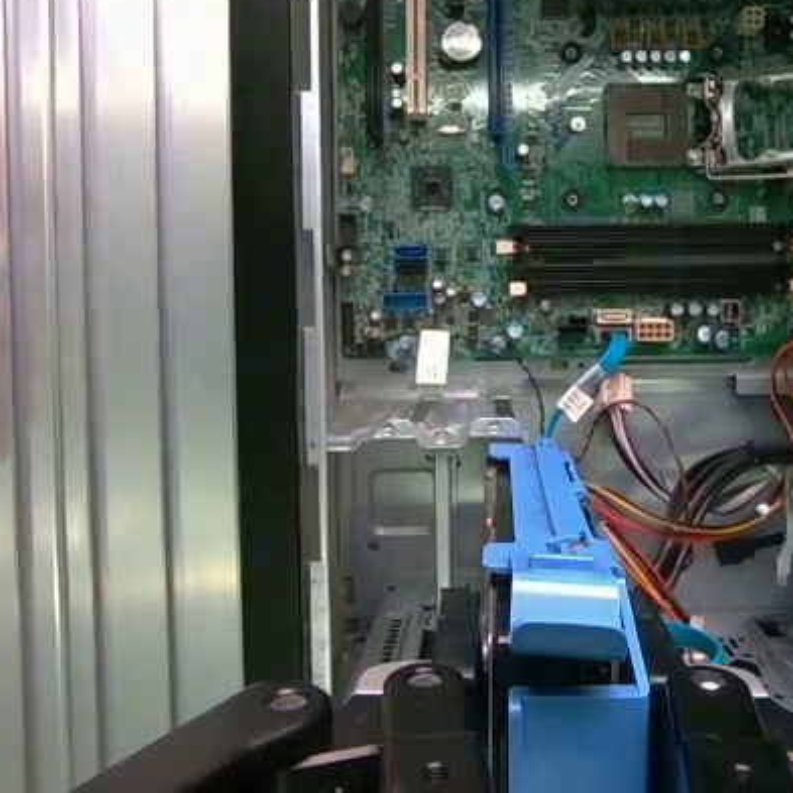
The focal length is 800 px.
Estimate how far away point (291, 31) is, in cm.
25.2
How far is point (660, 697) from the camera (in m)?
0.113
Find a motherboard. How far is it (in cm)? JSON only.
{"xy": [584, 111], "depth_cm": 40.6}
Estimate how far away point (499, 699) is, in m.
0.118
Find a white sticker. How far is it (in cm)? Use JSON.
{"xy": [436, 340], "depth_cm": 35.2}
